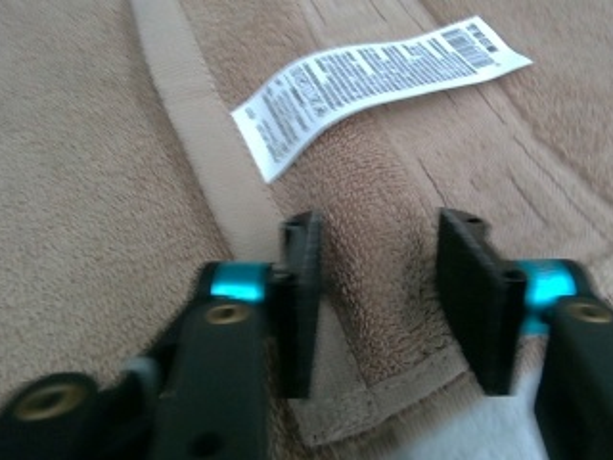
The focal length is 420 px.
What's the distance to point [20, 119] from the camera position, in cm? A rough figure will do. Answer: 15 centimeters from the camera.
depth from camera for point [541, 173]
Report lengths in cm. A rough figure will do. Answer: It's 11 centimeters away.
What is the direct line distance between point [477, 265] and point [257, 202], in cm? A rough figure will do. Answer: Looks like 6 centimeters.
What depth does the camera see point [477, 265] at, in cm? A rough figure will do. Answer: 8 centimeters, roughly.
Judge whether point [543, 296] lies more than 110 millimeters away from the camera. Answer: No
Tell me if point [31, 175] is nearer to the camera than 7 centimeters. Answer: No
